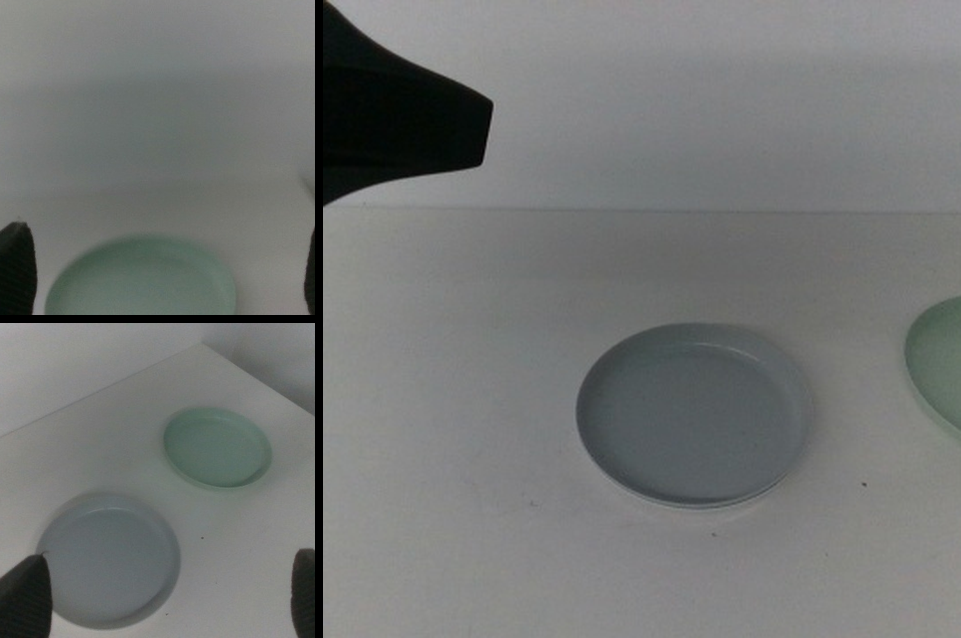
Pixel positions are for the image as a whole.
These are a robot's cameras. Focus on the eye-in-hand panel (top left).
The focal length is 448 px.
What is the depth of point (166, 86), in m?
0.622
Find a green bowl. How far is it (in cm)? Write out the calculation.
Pixel: (140, 275)
Edges: (60, 275), (231, 275)
Span in pixels = 231 − 60 = 171 px
True span ≈ 19.3 cm
Distance from the camera = focal length × true span / span in pixels = 448 × 19.3 / 171 = 50.6 cm
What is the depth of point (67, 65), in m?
0.610
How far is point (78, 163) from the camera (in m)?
0.666
